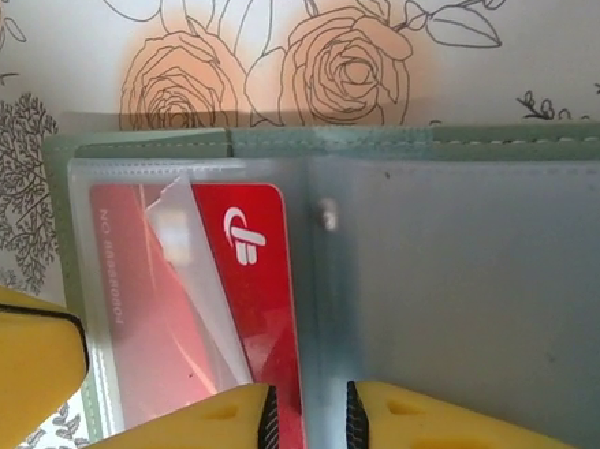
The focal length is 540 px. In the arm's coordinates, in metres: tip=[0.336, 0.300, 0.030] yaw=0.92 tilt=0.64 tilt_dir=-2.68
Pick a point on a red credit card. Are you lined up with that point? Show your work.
Red credit card: at (254, 272)
Where the gripper would land if lowered straight down: (318, 401)
Error right in the image ≈ -0.011 m
Error up in the image ≈ 0.023 m
Image right, in the arm's axes = (cos(yaw), sin(yaw)) = (cos(0.92), sin(0.92)) = (0.606, 0.796)
Image up, in the arm's axes = (-sin(yaw), cos(yaw)) = (-0.796, 0.606)
Move = error right · image right + error up · image up = -0.011 · (0.606, 0.796) + 0.023 · (-0.796, 0.606) = (-0.025, 0.005) m
Goal = tip + move = (0.336, 0.300) + (-0.025, 0.005) = (0.311, 0.305) m
Distance to move = √((-0.025)² + 0.005²) = 0.025 m
Lined up (within 0.02 m)? 0.025 ≥ 0.02, so no
